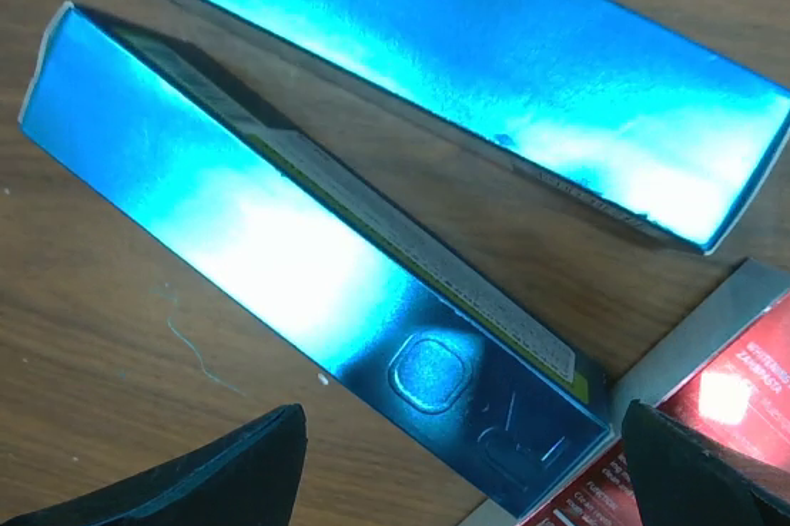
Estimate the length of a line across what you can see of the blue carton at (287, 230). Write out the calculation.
True size ≈ 18.6 cm
Edges: (44, 40), (582, 461)
Size in pixels = √((582 − 44)² + (461 − 40)²) = 683 px
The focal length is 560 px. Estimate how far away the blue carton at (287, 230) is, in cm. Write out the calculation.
Depth = focal length × true size ÷ size in pixels = 560 × 18.6 ÷ 683 = 15.3 cm
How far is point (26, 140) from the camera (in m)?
0.211
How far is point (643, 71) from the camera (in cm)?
12.8
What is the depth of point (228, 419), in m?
0.231
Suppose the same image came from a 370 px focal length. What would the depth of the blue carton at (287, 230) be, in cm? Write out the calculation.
Depth = focal length × true size ÷ size in pixels = 370 × 18.6 ÷ 683 = 10.1 cm
